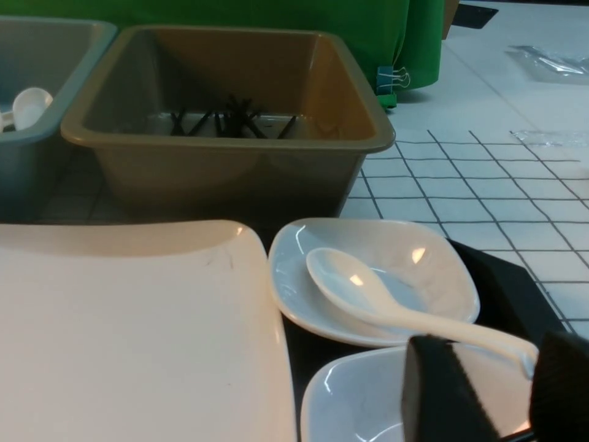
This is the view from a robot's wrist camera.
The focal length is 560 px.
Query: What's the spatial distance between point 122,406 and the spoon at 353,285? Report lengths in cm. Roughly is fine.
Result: 16 cm
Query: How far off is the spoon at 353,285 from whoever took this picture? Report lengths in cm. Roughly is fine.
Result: 37 cm
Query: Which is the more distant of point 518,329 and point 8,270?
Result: point 8,270
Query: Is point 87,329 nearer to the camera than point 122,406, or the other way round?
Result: point 122,406
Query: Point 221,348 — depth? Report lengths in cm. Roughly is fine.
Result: 31 cm
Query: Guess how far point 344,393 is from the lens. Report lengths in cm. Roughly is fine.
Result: 27 cm
